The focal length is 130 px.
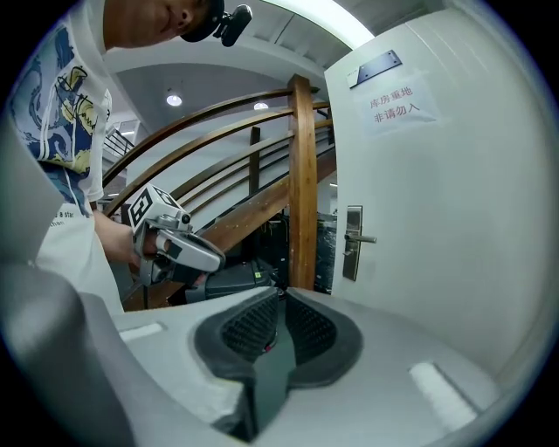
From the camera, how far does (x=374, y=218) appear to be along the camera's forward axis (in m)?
0.43

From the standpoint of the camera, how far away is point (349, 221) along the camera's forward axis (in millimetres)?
523

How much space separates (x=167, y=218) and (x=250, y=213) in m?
0.69

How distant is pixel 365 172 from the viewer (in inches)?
17.66

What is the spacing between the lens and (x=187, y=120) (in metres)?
0.54

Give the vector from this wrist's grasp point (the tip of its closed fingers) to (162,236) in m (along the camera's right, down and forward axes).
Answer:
(-0.162, -0.033, 0.046)

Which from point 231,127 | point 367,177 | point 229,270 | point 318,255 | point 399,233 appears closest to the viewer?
point 399,233

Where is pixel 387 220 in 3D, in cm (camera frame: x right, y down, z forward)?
(37.4, -0.7, 38.8)

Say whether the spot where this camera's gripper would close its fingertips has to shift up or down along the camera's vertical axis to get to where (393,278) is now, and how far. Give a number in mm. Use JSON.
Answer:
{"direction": "down", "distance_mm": 143}

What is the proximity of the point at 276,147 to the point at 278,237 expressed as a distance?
1.82 m

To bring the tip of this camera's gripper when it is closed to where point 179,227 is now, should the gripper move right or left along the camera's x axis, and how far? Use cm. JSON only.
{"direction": "left", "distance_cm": 16.2}

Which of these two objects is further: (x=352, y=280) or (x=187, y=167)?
(x=187, y=167)

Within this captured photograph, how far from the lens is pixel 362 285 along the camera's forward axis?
0.47 meters

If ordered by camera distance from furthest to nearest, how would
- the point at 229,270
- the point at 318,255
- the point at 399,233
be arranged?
the point at 318,255, the point at 229,270, the point at 399,233

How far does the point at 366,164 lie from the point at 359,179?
0.214 feet

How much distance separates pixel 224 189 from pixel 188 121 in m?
1.47

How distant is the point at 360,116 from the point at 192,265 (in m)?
0.73

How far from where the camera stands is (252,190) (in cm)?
215.8

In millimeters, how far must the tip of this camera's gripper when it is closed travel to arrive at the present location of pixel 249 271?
824

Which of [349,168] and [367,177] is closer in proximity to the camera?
[367,177]

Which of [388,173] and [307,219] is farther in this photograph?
[307,219]

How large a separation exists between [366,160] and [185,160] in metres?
2.42

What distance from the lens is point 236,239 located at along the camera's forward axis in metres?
0.82

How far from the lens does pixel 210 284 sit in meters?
0.67

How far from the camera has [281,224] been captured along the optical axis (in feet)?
4.63

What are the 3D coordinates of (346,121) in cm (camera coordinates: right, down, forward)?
(30.4, -46.4, 48.5)

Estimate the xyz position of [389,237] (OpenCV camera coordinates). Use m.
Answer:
(0.381, 0.054, 0.381)
